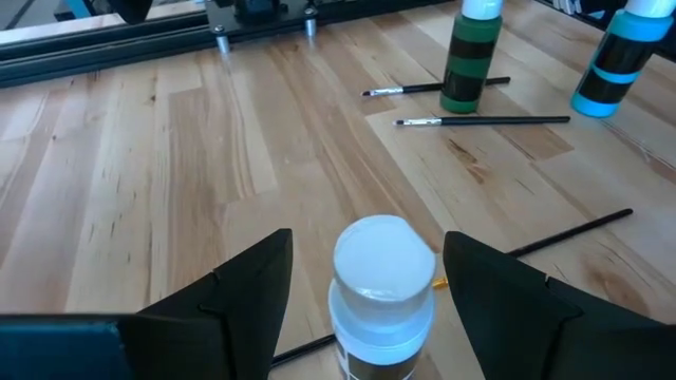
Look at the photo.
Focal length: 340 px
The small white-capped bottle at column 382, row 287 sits 25 millimeters from the gripper's fingertips.
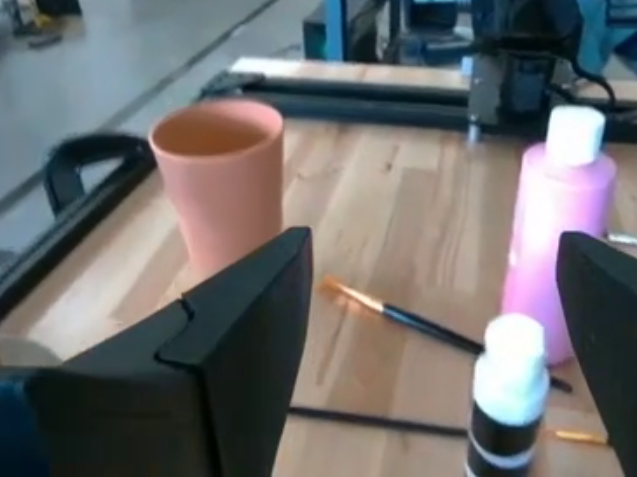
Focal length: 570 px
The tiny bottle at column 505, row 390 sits 162 millimeters from the gripper's fingertips.
